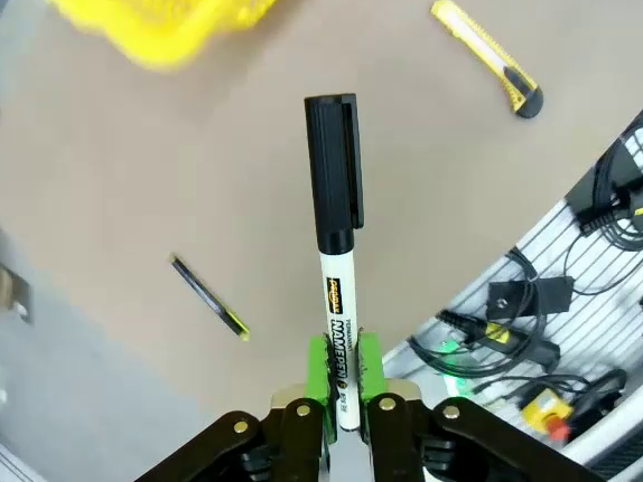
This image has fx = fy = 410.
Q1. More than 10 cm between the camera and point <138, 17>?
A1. yes

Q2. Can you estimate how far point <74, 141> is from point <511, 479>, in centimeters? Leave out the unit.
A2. 51.4

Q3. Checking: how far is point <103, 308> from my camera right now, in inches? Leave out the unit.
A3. 19.9

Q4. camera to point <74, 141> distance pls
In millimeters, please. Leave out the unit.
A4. 416

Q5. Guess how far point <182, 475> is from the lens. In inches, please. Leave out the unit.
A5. 3.2

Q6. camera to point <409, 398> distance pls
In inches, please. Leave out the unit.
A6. 4.4

